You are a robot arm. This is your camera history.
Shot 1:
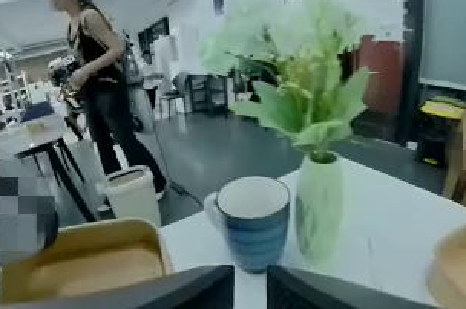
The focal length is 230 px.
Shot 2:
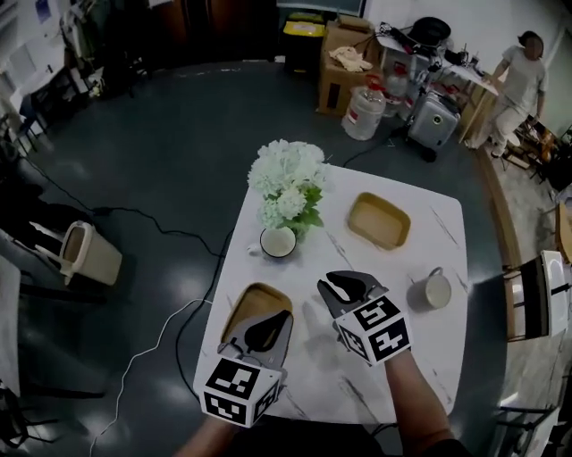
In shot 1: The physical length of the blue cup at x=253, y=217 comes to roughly 107 mm.
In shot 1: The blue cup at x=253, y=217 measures 61 mm across.
